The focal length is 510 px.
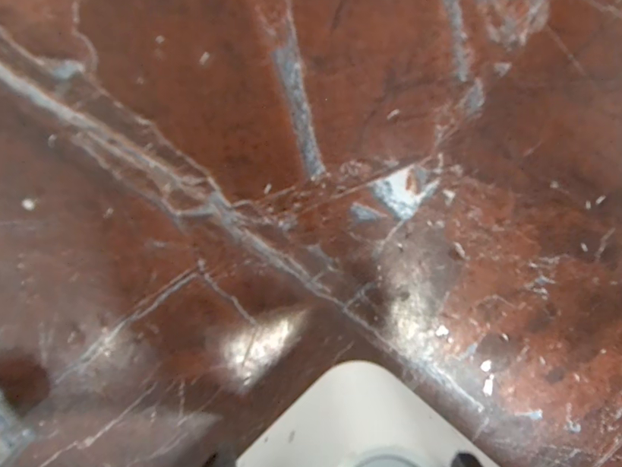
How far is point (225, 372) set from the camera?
108mm

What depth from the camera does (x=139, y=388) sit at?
106 mm

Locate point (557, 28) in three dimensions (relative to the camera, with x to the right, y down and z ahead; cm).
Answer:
(4.6, -3.6, 9.0)

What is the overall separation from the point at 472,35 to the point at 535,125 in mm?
22

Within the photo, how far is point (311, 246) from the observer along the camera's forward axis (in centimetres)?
10.0

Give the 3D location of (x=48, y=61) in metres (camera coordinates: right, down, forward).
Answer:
(-0.041, -0.025, 0.081)

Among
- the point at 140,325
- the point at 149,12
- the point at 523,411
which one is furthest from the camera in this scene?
the point at 523,411

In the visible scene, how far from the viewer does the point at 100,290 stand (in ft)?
0.318

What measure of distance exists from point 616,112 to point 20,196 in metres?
0.112

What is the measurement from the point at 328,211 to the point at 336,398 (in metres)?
0.035

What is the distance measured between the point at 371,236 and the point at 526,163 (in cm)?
3.4

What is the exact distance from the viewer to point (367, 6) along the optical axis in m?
0.084

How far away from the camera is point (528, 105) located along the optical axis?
95 millimetres

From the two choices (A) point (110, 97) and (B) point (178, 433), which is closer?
(A) point (110, 97)

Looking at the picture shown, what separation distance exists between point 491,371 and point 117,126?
9.3cm

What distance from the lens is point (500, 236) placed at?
10.5cm

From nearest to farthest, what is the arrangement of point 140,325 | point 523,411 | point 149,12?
1. point 149,12
2. point 140,325
3. point 523,411

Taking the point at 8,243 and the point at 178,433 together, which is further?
the point at 178,433

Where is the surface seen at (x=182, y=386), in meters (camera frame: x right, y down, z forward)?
(-0.025, 0.028, 0.108)

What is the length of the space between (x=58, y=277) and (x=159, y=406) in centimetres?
3.2

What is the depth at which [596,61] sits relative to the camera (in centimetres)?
9.3

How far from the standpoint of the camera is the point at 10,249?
3.60 inches
